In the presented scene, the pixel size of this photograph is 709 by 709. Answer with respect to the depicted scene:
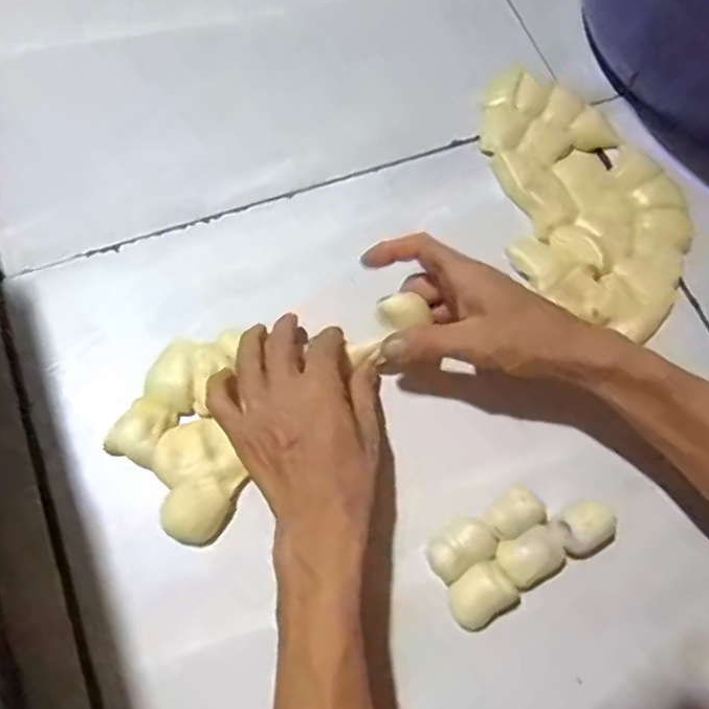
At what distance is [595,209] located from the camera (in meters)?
0.488

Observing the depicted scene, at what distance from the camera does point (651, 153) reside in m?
0.508

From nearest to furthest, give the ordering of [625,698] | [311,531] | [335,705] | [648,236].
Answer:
[335,705] → [311,531] → [625,698] → [648,236]

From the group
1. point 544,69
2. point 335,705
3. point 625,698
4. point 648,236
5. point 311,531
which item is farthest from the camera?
point 544,69

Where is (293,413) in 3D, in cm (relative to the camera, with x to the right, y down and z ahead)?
(-3.6, 3.5, 34.6)

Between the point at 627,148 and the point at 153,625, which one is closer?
the point at 153,625

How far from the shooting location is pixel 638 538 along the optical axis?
409 millimetres

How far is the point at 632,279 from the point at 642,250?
0.032 metres

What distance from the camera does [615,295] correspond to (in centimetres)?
45.2

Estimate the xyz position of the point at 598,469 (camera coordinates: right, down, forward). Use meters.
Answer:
(0.174, 0.082, 0.421)

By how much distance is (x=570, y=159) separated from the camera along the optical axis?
1.664 ft

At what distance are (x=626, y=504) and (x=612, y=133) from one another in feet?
1.030

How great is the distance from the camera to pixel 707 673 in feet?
1.274

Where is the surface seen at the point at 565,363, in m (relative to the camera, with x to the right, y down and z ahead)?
(0.126, 0.006, 0.355)

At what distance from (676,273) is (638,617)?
10.23 inches

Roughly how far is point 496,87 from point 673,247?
20.4 cm

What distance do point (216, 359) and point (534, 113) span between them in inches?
13.79

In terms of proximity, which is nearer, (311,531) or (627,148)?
(311,531)

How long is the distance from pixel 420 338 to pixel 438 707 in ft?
0.765

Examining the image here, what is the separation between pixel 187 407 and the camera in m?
0.404

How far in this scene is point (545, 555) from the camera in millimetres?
380

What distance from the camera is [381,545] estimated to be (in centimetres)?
39.5

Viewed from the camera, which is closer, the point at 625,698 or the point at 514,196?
the point at 625,698
